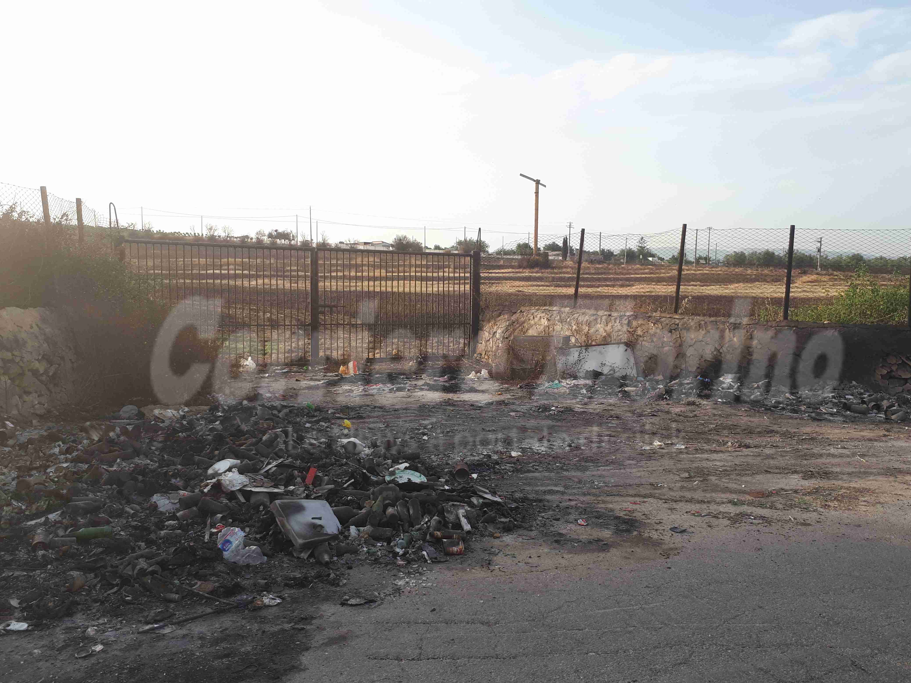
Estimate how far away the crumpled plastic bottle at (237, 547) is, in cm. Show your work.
Edge pixels: (224, 528), (259, 563)
Real size: about 34.1 cm
Size in the image = sqrt((259 - 224)^2 + (563 - 528)^2) = 49 px
Focal length: about 660 px
Depth = focal length * real size / size in the image = 660 * 34.1 / 49 = 459.3 cm
